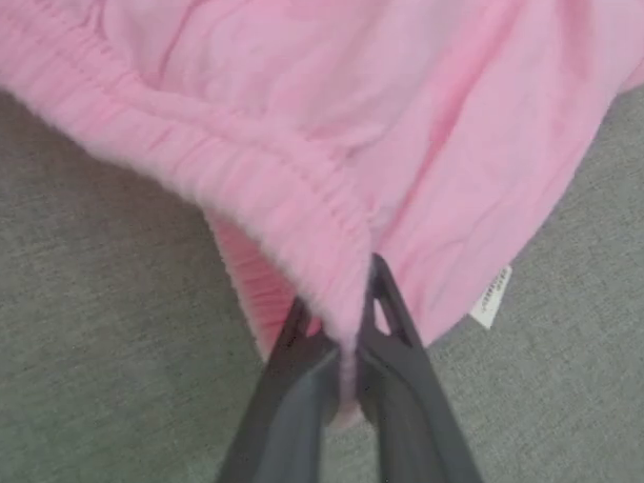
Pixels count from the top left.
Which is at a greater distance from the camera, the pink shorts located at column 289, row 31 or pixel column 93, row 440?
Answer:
The pink shorts located at column 289, row 31
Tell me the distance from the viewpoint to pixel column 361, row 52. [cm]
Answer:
About 14.9 cm
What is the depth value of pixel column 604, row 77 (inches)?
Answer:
About 7.6 in
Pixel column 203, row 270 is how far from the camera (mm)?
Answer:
About 140 mm
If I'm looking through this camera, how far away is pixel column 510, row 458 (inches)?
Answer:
About 6.5 in
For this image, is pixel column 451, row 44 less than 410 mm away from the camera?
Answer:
Yep
